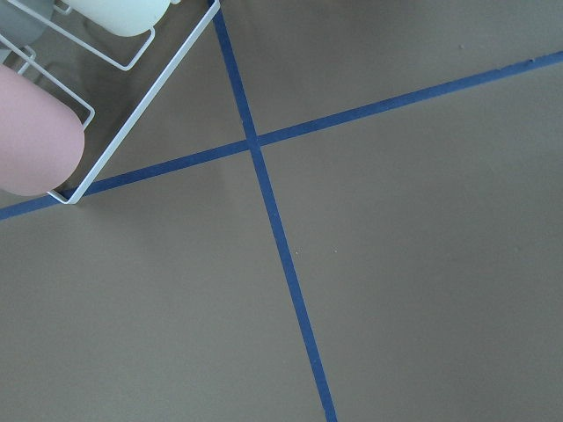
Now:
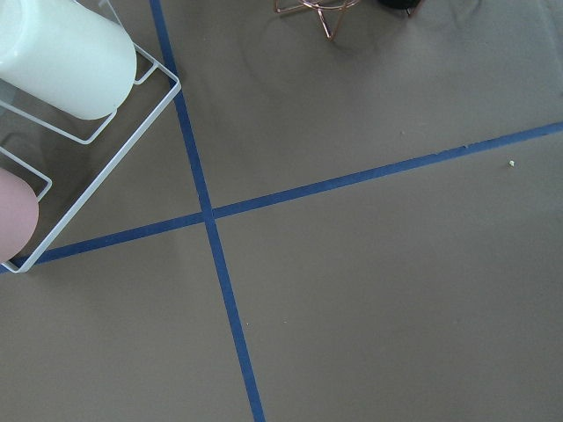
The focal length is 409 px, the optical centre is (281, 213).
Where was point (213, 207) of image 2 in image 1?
[258, 133]
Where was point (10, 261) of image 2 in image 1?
[58, 192]
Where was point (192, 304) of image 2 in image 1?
[240, 234]
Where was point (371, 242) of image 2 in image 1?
[426, 167]
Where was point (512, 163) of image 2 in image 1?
out of view
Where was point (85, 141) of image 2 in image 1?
[125, 67]
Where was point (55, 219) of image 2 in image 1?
[100, 150]
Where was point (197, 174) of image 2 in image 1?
[240, 99]
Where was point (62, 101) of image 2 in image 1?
[101, 12]
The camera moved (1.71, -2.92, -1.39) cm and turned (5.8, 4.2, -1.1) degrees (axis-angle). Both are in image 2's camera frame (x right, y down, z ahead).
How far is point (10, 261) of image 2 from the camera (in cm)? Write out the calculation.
Same point in image 1: (58, 192)
Lens distortion: small
Corrected for the turn = (58, 192) rotated by (-5.8, -4.2, 1.1) degrees = (18, 229)
Shift in y = 229 - 261 = -32 px
Pixels from centre = 229 - 213 = 16 px
Depth = (focal length * move down - pixels from centre * move ahead) / shift = (409 * (-2.92) - 16 * (-1.39)) / (-32) = (-1194.28 - (-22.24)) / (-32) = -1172.04 / (-32) = 36.6 cm
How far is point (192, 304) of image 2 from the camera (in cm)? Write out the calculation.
Same point in image 1: (240, 234)
Lens distortion: small
Corrected for the turn = (240, 234) rotated by (-5.8, -4.2, 1.1) degrees = (208, 275)
Shift in y = 275 - 304 = -29 px
Pixels from centre = 275 - 213 = 62 px
Depth = (focal length * move down - pixels from centre * move ahead) / shift = (409 * (-2.92) - 62 * (-1.39)) / (-29) = (-1194.28 - (-86.18)) / (-29) = -1108.1 / (-29) = 38.2 cm
